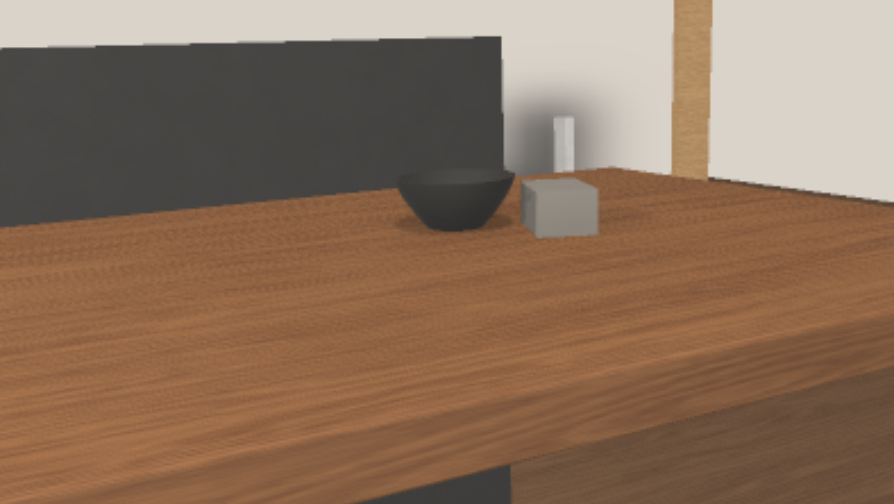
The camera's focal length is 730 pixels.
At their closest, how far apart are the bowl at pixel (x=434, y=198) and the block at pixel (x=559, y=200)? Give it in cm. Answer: 0.6 cm
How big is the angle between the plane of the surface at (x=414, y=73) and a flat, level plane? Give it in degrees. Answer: 90 deg
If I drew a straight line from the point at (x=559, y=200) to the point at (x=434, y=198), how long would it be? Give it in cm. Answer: 8.9 cm
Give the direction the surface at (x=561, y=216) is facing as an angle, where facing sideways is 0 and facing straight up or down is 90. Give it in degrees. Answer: 0 deg
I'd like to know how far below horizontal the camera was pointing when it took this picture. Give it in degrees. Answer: 13 deg
